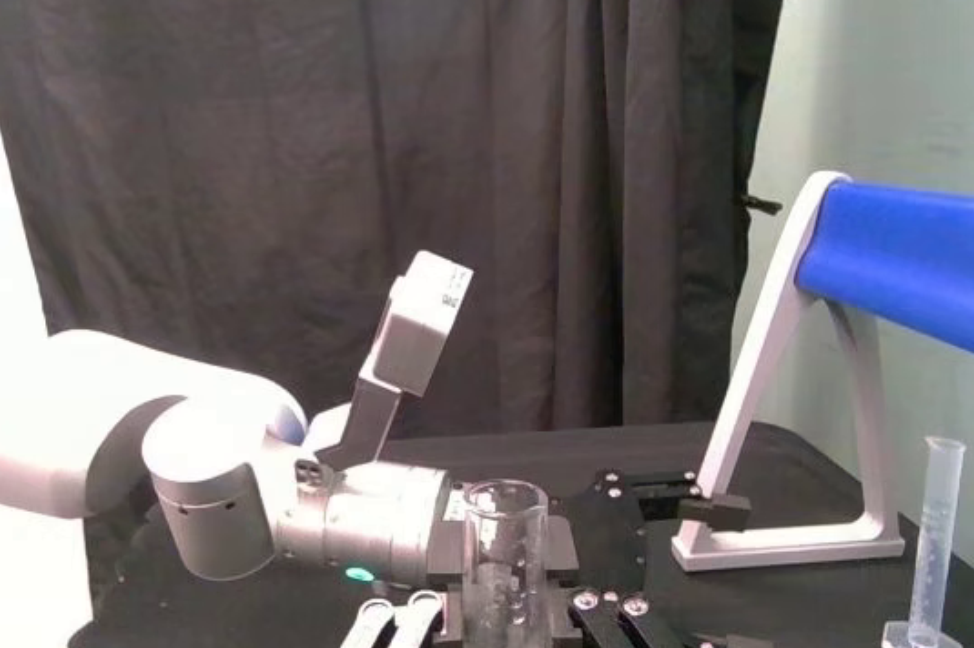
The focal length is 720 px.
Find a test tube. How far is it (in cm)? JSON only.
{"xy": [503, 567], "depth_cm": 14.6}
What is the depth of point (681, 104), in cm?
81.8
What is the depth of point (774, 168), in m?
1.241
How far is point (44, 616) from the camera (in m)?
1.439
